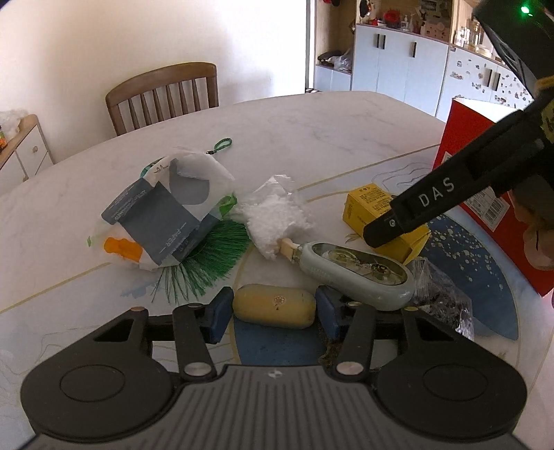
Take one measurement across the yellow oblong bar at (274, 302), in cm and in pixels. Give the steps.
Real size: about 2.5 cm
Endpoints: (272, 326), (276, 286)
Size in the image = sqrt((276 - 272)^2 + (326 - 286)^2) = 40 px
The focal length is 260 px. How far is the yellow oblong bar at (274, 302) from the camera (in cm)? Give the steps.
Distance = focal length * real size / size in the image = 260 * 2.5 / 40 = 16.2 cm
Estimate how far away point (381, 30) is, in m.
1.646
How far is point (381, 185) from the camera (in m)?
0.267
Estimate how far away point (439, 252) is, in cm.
19.8
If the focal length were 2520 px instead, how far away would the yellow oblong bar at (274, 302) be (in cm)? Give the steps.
Distance = focal length * real size / size in the image = 2520 * 2.5 / 40 = 157.5 cm
